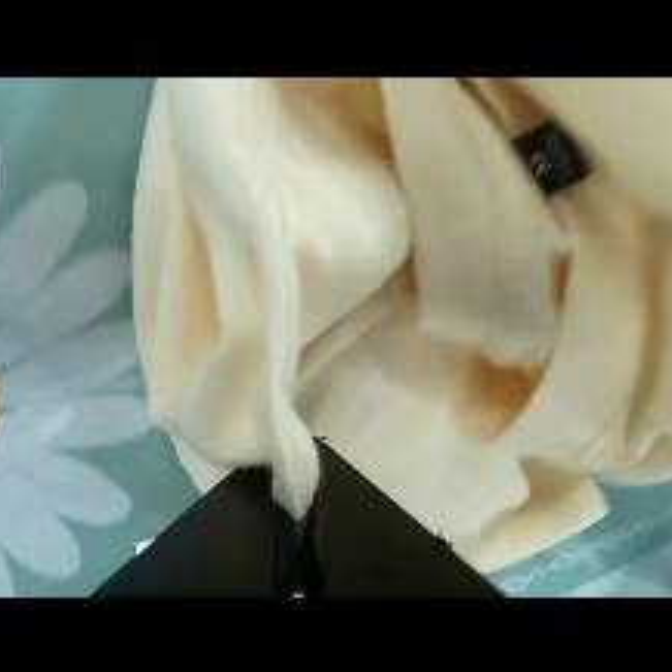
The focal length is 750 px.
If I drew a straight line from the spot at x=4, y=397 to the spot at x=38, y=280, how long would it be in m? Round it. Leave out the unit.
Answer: 0.03
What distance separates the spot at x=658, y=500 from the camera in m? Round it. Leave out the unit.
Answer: 0.39
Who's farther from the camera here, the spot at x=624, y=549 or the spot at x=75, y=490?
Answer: spot at x=624, y=549
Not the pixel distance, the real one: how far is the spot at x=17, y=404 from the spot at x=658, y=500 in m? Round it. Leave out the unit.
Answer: 0.34
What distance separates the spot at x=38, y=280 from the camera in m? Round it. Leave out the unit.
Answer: 0.17
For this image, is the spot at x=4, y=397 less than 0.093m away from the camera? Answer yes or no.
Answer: no
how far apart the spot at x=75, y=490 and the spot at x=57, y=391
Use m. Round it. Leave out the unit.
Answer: 0.03
